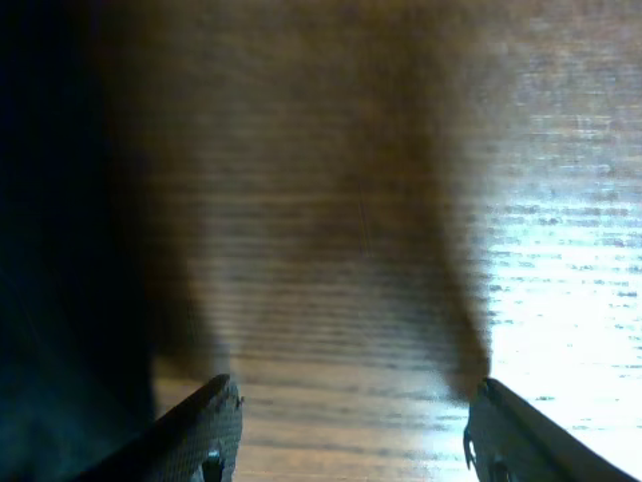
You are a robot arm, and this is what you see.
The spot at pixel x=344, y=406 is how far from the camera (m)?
0.102 m
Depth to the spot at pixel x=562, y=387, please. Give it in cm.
9.3 cm
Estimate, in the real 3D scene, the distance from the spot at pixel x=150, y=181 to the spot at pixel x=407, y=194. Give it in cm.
4.8 cm
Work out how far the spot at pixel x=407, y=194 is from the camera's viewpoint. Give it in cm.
7.9 cm
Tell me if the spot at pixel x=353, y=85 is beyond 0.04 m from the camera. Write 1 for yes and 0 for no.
1
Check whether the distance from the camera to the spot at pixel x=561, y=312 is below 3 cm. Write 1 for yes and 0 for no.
0
